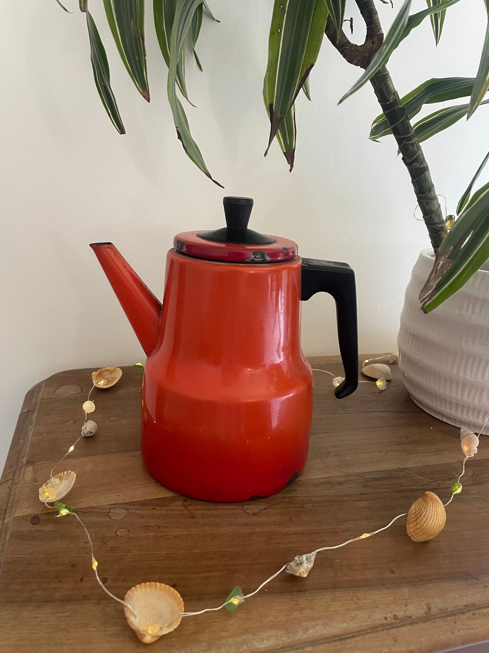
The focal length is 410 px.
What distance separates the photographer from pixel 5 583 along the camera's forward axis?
286 mm

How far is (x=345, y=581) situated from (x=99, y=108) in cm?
59

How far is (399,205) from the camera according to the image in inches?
27.5

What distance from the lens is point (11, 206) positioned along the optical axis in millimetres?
551

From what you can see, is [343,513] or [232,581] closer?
[232,581]

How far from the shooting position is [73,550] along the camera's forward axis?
0.32m

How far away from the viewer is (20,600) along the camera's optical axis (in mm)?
274

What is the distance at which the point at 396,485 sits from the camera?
16.2 inches

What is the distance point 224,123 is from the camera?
581mm

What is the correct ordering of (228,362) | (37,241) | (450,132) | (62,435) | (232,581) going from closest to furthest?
(232,581) → (228,362) → (62,435) → (37,241) → (450,132)

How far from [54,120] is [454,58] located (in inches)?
23.7

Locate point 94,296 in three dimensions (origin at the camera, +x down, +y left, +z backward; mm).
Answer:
(-45, 226, -617)

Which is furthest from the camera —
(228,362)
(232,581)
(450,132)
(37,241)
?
(450,132)

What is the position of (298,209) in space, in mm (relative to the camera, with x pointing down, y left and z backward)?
(-184, -84, -646)

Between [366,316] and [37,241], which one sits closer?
[37,241]

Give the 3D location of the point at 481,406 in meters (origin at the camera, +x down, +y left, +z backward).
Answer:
(0.09, -0.28, -0.48)

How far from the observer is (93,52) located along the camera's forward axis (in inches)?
15.9

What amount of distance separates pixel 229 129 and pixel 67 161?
226 millimetres

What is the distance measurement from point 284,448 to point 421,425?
0.23m

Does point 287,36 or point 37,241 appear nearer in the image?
point 287,36

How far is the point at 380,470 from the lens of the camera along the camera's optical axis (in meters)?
0.43

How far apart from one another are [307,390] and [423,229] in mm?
476

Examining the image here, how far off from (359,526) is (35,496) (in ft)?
0.95
